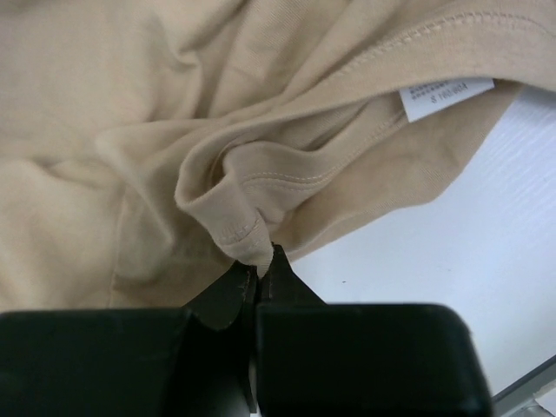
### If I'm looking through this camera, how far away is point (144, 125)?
0.139 m.

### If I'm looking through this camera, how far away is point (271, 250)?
0.129 m.

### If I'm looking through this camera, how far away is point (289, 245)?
0.161 m.

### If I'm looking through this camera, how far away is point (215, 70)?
0.138 m.

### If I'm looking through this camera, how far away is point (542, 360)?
0.216 m.

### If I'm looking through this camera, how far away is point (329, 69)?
0.134 m.

